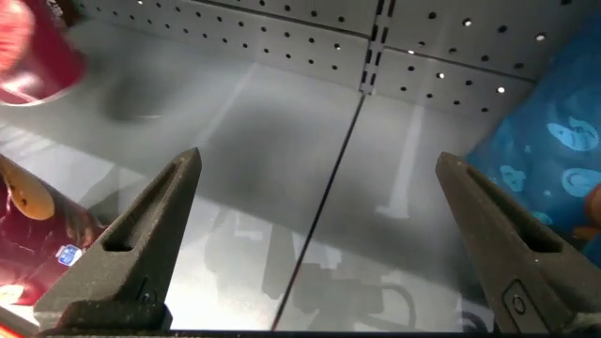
Depth-wise, which is further back, the surface at [29, 191] or the surface at [317, 162]?
The surface at [317, 162]

What's the camera depth reading for the surface at [370, 205]?
26.3 cm

At what distance from the camera does the surface at [413, 148] appear?
29.4 cm

How far is the surface at [339, 240] from me, looking through this camera?
24.6 cm

Now find how far the surface at [33, 216] is from the surface at [413, 148].
29.0 cm

Now find how far the surface at [339, 240] is from the surface at [370, 205].
4.3 cm

Between the surface at [317, 162] and the surface at [156, 30], how far is it?
28.0 cm

How far away does the surface at [156, 30] sit from the point where this was shot?
38.7 cm

